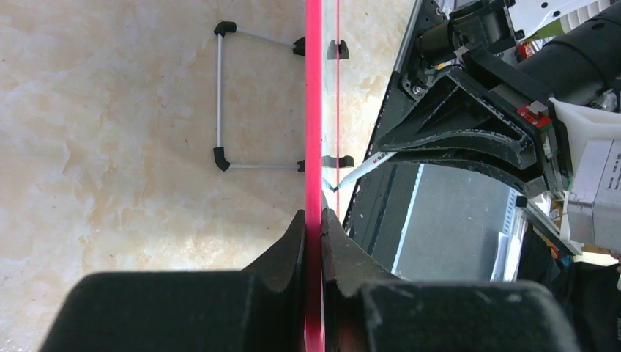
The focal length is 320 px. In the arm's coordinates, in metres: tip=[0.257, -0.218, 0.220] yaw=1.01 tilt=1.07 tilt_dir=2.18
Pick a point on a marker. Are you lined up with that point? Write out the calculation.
Marker: pixel (380, 157)
Going straight down, the gripper lands at: (198, 207)
Offset right in the image ≈ 0.117 m
Offset up in the image ≈ 0.044 m
Image right, in the arm's axes = (cos(yaw), sin(yaw)) = (cos(1.01), sin(1.01)) = (0.532, 0.847)
Image up, in the arm's axes = (-sin(yaw), cos(yaw)) = (-0.847, 0.532)
Move = offset right × image right + offset up × image up = 0.117 × (0.532, 0.847) + 0.044 × (-0.847, 0.532) = (0.025, 0.123) m
New position = tip + move = (0.257, -0.218) + (0.025, 0.123) = (0.282, -0.095) m
Length of the move = √(0.025² + 0.123²) = 0.126 m
Lined up (within 0.02 m)? 0.126 ≥ 0.02, so no
